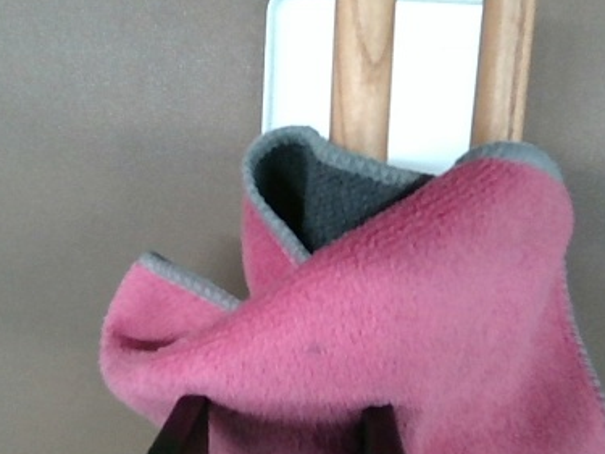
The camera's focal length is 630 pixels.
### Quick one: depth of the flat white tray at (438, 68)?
27.0 centimetres

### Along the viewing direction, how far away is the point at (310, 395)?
15.3 centimetres

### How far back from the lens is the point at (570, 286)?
28.9 centimetres

